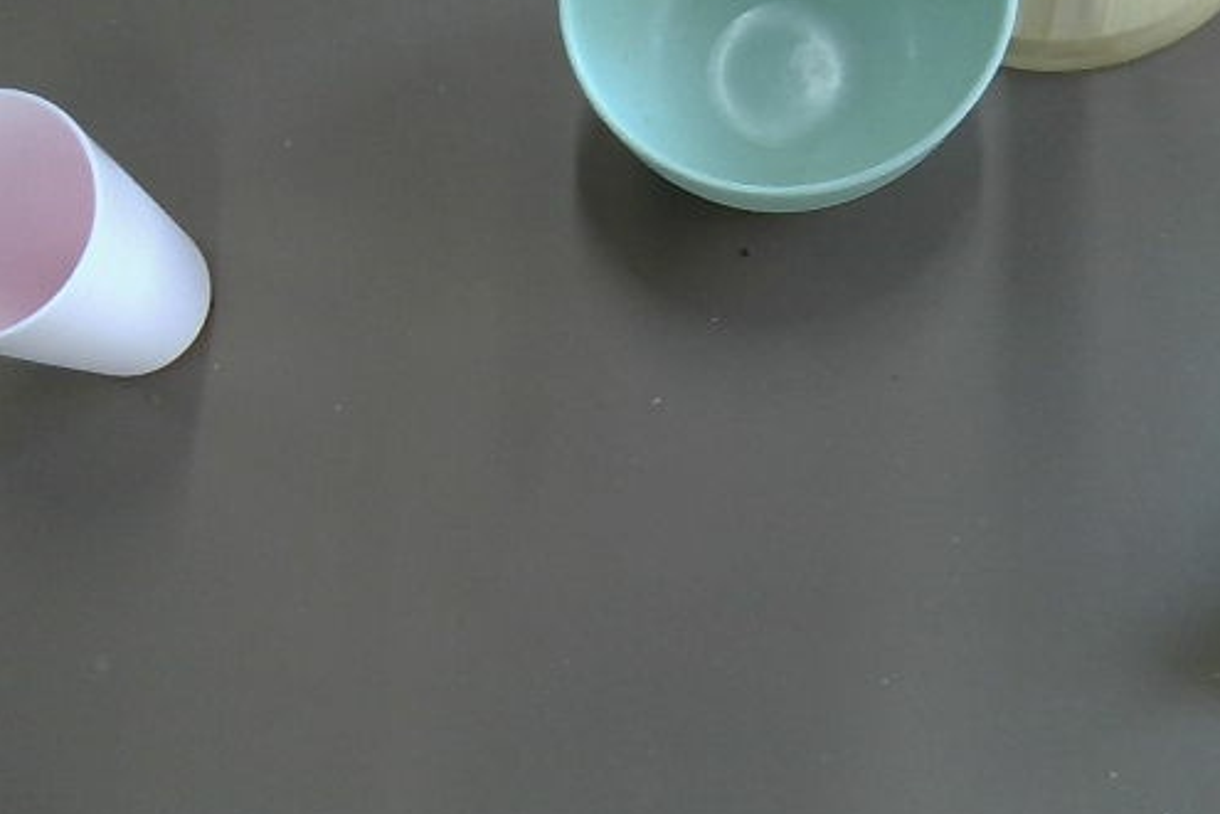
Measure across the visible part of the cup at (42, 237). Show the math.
True span ≈ 7.1 cm
Edges: (19, 355), (67, 113)
Apparent span = √((67 - 19)² + (355 - 113)²) = 247 px
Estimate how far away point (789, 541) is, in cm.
36.5
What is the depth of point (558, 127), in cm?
39.6
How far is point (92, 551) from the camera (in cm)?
39.2
